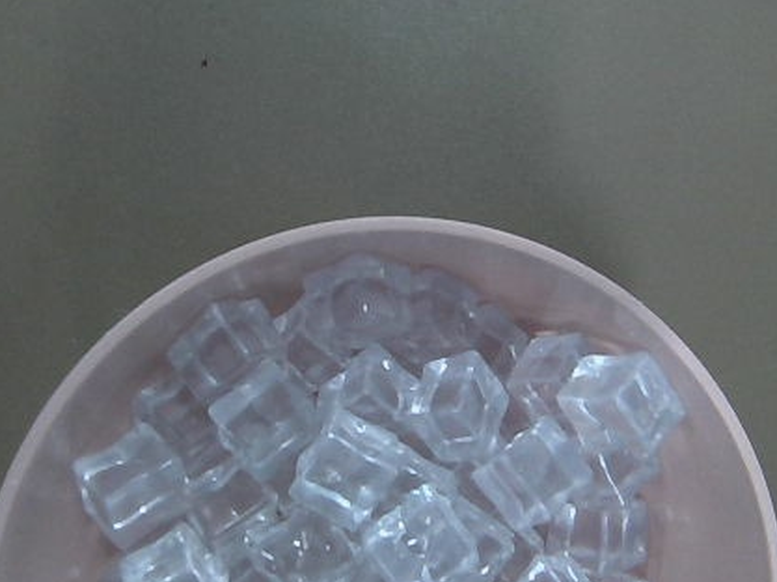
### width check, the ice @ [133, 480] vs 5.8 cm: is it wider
Nope.

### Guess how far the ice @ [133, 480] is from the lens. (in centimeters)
The depth is 23.7 cm.

